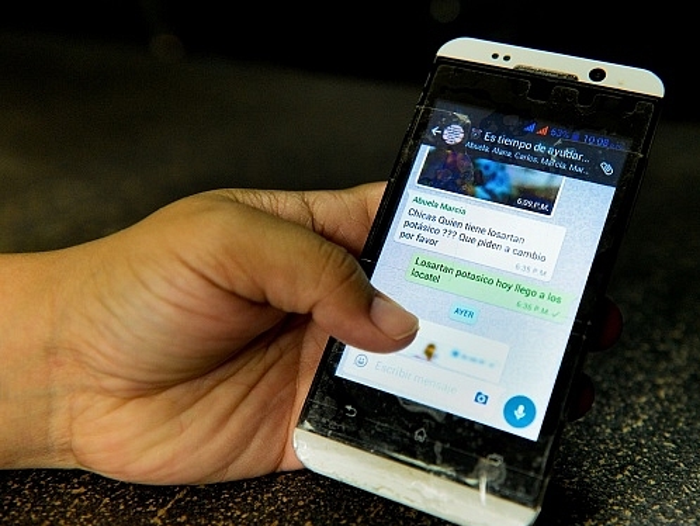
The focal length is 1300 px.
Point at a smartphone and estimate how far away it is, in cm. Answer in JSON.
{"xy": [484, 283], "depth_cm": 37.7}
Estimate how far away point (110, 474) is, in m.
0.373
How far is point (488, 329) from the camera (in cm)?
37.2
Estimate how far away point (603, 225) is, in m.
0.376
